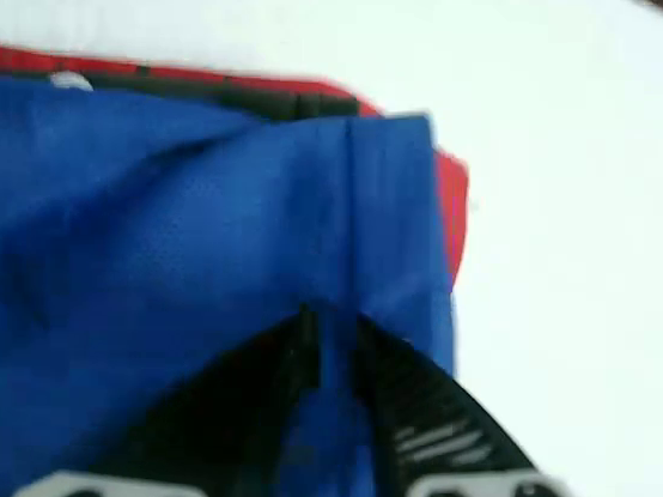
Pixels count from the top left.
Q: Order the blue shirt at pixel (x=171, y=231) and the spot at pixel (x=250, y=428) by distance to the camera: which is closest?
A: The spot at pixel (x=250, y=428)
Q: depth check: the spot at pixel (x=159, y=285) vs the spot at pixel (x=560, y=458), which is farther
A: The spot at pixel (x=560, y=458)
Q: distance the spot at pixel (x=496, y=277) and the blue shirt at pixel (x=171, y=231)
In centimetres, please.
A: Around 16.7 cm
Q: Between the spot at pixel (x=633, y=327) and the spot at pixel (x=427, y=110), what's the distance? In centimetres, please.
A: Around 15.8 cm
